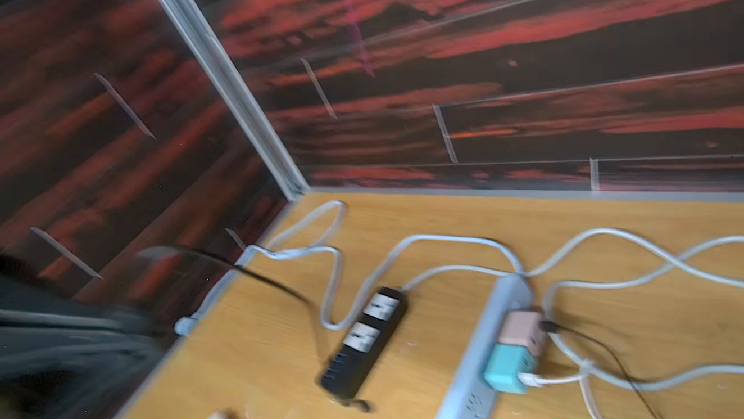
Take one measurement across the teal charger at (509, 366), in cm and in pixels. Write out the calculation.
Real span: about 4.5 cm
Edges: (501, 391), (517, 346)
Span in the image = sqrt((517 - 501)^2 + (391 - 346)^2) = 48 px
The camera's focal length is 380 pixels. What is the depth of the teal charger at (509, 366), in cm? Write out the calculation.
Distance = focal length * real span / span in the image = 380 * 4.5 / 48 = 35.6 cm
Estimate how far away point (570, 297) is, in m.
0.464
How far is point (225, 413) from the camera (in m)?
0.554
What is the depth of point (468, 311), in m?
0.508
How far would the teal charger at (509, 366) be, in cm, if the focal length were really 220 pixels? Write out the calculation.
Distance = focal length * real span / span in the image = 220 * 4.5 / 48 = 20.6 cm
